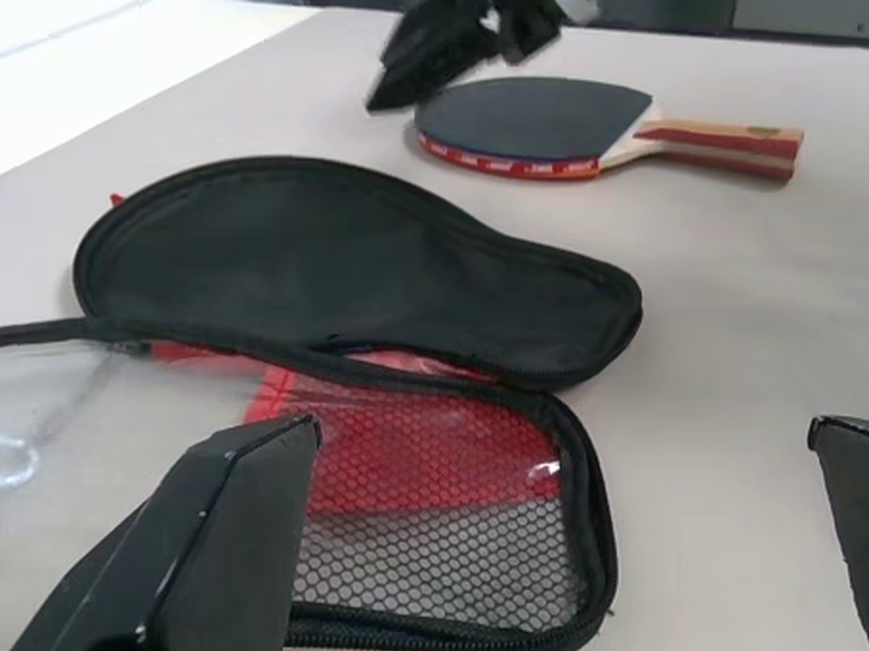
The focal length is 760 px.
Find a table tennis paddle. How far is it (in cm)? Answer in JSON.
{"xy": [520, 125], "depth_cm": 49.9}
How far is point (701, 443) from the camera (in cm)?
28.1
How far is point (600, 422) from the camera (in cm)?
29.1
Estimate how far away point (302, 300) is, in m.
0.355
